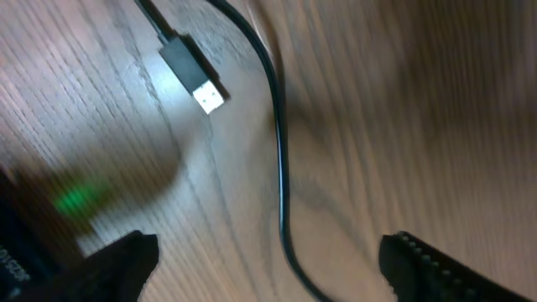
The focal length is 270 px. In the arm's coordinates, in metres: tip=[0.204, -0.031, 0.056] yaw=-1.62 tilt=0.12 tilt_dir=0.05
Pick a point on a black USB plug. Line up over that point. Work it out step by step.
Black USB plug: at (181, 54)
Where the gripper would land: (270, 169)
Gap right in the image ≈ -0.044 m
Gap up in the image ≈ 0.063 m
Image right, in the arm's axes = (cos(yaw), sin(yaw)) = (cos(-1.62), sin(-1.62)) = (-0.049, -0.999)
Image up, in the arm's axes = (-sin(yaw), cos(yaw)) = (0.999, -0.049)
Move = gap right · image right + gap up · image up = -0.044 · (-0.049, -0.999) + 0.063 · (0.999, -0.049) = (0.065, 0.041) m
Goal = tip + move = (0.204, -0.031) + (0.065, 0.041) = (0.269, 0.010) m
Length of the move = √(0.065² + 0.041²) = 0.077 m
Lined up already (within 0.02 m)? 0.077 ≥ 0.02, so no
